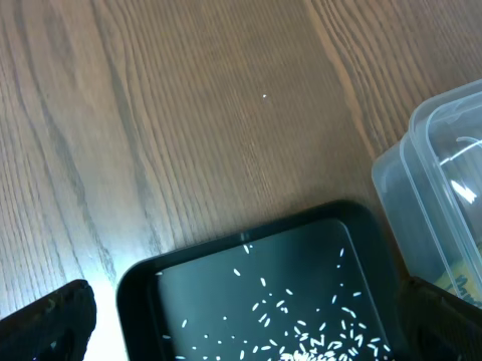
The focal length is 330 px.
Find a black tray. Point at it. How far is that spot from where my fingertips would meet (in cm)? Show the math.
Where the fingertips would meet: pixel (240, 296), depth ≈ 9.5 cm
Black tray: pixel (184, 286), depth ≈ 25.7 cm
Forward = object depth − fingertip depth = 25.7 − 9.5 = 16.2 cm
Right of the fingertips ≈ -4.6 cm
Down from the fingertips ≈ 4.9 cm
Distance = √(forward² + right² + down²) = √(16.2² + (-4.6)² + 4.9²) = 17.5 cm
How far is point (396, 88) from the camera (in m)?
0.289
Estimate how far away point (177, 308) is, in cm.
25.4
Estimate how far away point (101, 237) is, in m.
0.266
